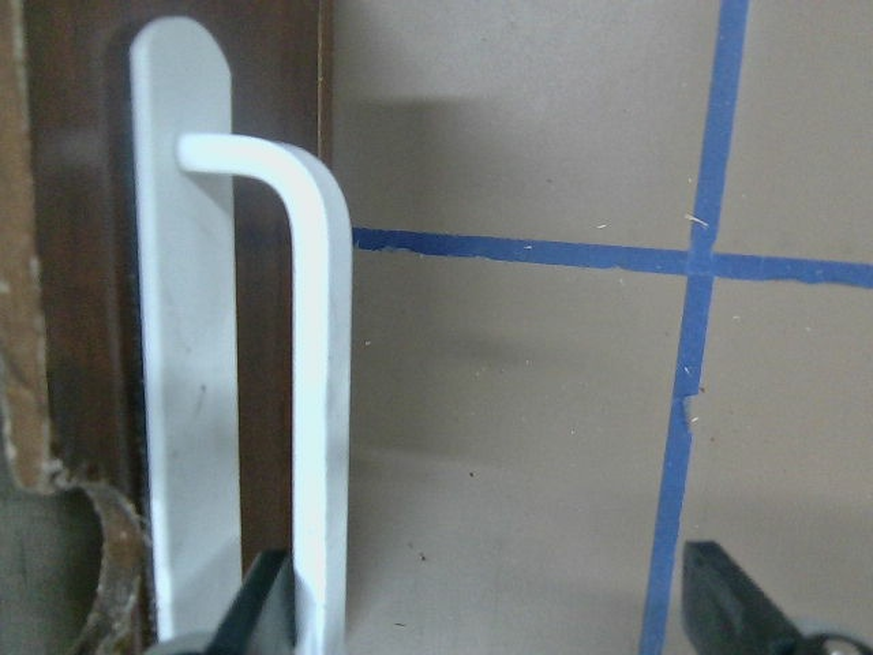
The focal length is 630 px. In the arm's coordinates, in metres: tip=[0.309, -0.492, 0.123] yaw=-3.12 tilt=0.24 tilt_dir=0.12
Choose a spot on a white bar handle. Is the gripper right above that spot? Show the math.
White bar handle: at (322, 382)
Where the gripper would land: (536, 424)
Error right in the image: about -0.028 m
Error up in the image: about 0.052 m
Image right, in the arm's axes = (cos(yaw), sin(yaw)) = (cos(-3.12), sin(-3.12)) = (-1.000, -0.022)
Image up, in the arm's axes = (-sin(yaw), cos(yaw)) = (0.022, -1.000)
Move = error right * image right + error up * image up = -0.028 * (-1.000, -0.022) + 0.052 * (0.022, -1.000) = (0.029, -0.051) m
Goal = tip + move = (0.309, -0.492) + (0.029, -0.051) = (0.338, -0.543) m
Length of the move = sqrt(0.029^2 + (-0.051)^2) = 0.059 m
Lined up (within 0.02 m)? 0.059 >= 0.02, so no
